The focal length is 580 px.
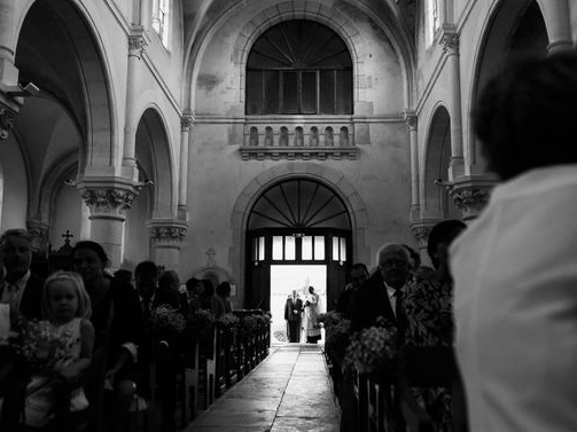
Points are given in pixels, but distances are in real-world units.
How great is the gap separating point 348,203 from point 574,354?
52.0ft

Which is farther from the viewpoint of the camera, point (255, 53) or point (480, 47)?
point (255, 53)

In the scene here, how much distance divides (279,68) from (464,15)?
739cm

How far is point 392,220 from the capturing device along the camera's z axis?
16329mm

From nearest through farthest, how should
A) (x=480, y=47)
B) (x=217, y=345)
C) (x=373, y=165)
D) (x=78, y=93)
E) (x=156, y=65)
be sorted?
1. (x=217, y=345)
2. (x=480, y=47)
3. (x=78, y=93)
4. (x=156, y=65)
5. (x=373, y=165)

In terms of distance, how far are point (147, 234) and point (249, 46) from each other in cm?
722

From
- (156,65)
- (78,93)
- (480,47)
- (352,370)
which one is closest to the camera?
(352,370)

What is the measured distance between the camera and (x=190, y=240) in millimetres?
16531

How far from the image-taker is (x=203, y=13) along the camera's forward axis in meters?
16.6

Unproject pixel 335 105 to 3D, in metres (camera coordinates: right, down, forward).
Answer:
(1.40, -3.25, 17.37)

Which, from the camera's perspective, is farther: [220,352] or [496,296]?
[220,352]

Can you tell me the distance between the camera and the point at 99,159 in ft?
37.3

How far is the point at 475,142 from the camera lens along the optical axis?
34.6ft

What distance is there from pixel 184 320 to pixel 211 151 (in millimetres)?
11805

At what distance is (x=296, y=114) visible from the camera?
1729 centimetres

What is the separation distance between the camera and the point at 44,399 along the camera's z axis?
10.5 feet

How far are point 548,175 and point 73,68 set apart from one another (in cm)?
1175

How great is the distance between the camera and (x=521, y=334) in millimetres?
783

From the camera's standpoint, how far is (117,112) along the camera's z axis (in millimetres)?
11566

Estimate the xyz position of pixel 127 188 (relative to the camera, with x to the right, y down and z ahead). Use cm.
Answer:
(-309, -53, 1140)

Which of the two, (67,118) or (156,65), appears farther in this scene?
(67,118)

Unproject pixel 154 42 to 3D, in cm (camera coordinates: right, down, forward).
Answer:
(-313, -404, 1391)

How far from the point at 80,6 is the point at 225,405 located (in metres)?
6.87
